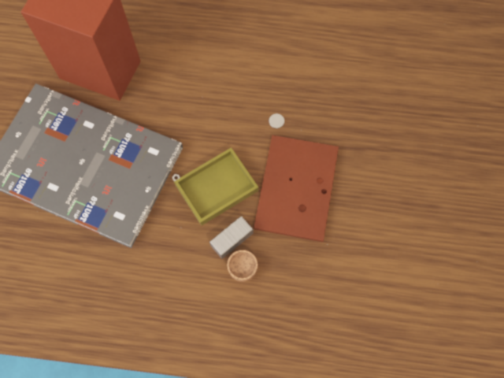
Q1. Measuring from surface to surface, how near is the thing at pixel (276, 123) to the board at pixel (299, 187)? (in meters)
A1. 0.015 m

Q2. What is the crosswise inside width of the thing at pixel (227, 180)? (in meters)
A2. 0.064 m

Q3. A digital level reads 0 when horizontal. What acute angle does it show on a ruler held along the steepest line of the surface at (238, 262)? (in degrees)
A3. 1 deg

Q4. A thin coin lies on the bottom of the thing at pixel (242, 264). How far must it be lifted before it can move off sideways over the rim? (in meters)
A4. 0.015 m

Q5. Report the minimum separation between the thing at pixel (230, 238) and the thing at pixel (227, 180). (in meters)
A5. 0.024 m

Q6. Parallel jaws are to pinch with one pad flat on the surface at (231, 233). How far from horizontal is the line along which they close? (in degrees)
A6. 90 deg

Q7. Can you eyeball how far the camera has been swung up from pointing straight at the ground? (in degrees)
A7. 19 deg

